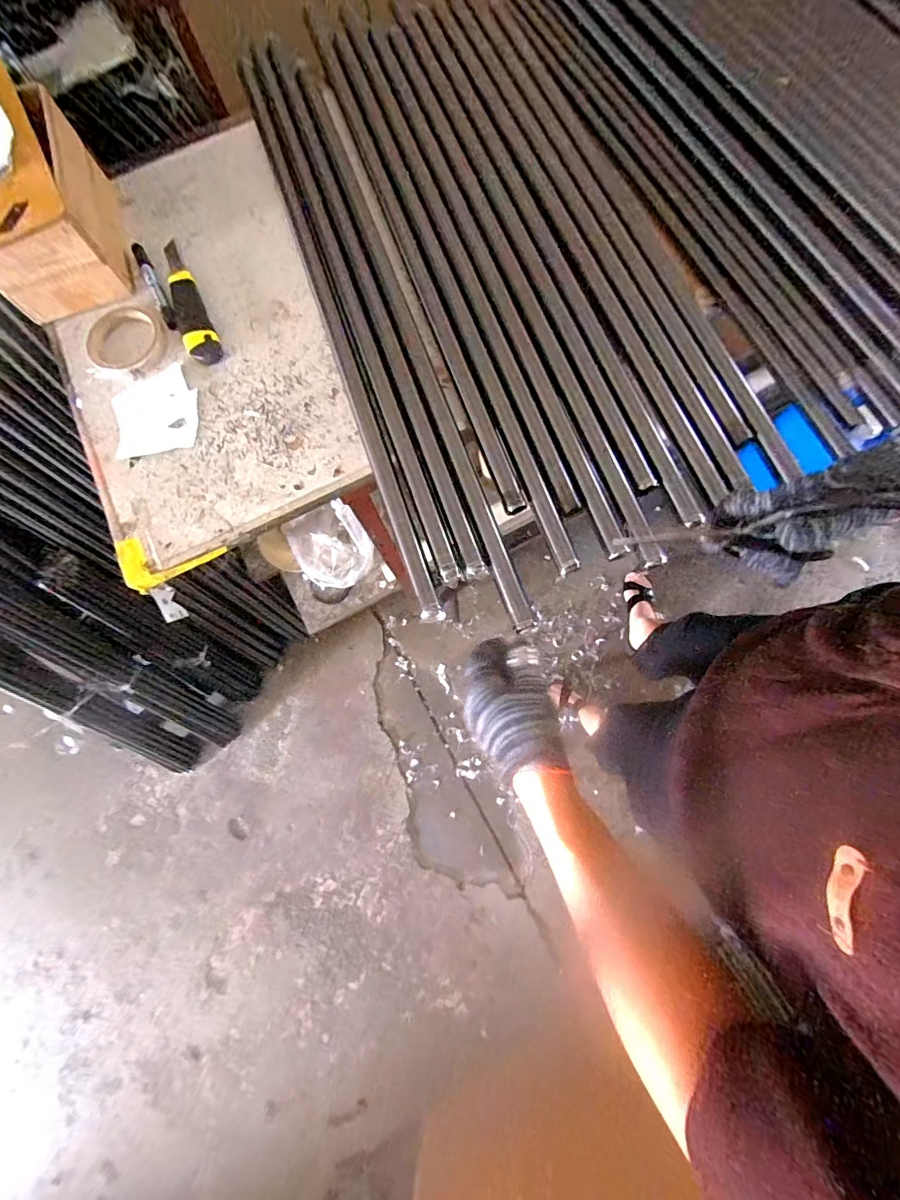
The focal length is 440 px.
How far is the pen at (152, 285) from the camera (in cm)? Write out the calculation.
Edge pixels: (134, 242), (176, 330)
Physical size across the line of sight ≈ 12.4 cm
Size in the image = √((176 − 134)² + (330 − 242)²) = 98 px
Distance from the camera = focal length × physical size ÷ size in the image = 440 × 12.4 ÷ 98 = 55.7 cm
